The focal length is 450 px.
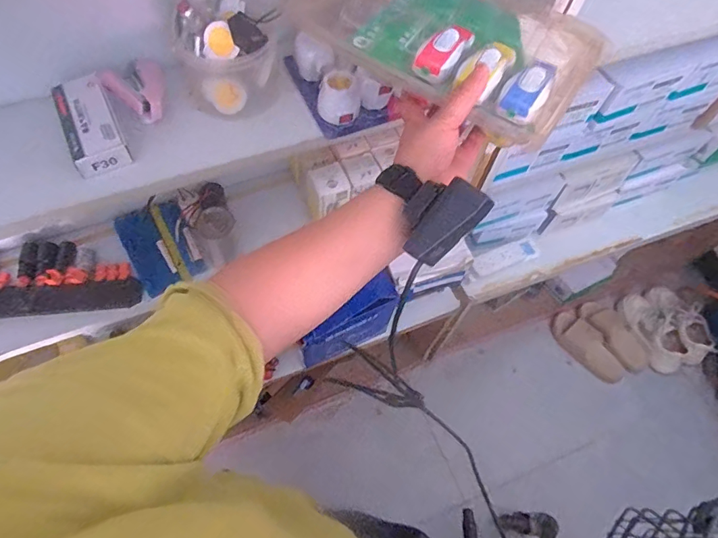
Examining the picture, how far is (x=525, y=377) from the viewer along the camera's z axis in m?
1.50

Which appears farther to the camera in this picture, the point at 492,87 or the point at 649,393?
the point at 649,393

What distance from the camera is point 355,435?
149.1 cm

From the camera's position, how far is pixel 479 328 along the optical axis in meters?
1.45

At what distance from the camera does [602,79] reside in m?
0.72

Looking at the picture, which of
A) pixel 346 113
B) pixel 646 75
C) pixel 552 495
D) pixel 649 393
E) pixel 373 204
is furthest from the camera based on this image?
pixel 649 393

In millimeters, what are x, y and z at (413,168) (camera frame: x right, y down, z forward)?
(44, -85, 379)

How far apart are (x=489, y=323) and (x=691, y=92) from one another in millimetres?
796

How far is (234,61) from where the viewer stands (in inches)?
18.89

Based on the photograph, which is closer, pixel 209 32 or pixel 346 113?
pixel 209 32

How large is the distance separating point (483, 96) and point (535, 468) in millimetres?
1269

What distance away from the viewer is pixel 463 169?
43.9cm

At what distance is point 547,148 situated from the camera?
83.4cm

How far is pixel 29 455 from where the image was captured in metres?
0.17

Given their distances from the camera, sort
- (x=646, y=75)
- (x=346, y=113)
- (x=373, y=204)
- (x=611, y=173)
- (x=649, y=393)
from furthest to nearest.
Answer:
1. (x=649, y=393)
2. (x=611, y=173)
3. (x=646, y=75)
4. (x=346, y=113)
5. (x=373, y=204)

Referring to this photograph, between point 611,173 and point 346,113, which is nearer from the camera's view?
point 346,113

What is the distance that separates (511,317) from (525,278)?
1.275ft

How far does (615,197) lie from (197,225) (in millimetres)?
991

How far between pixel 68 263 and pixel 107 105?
1.127 feet

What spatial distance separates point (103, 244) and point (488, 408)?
120.8 cm

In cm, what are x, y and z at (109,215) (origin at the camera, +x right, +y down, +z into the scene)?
(-44.5, -9.6, 76.5)

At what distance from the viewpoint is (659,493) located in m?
1.30

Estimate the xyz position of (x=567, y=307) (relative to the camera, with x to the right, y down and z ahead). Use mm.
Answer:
(697, 125, 1593)
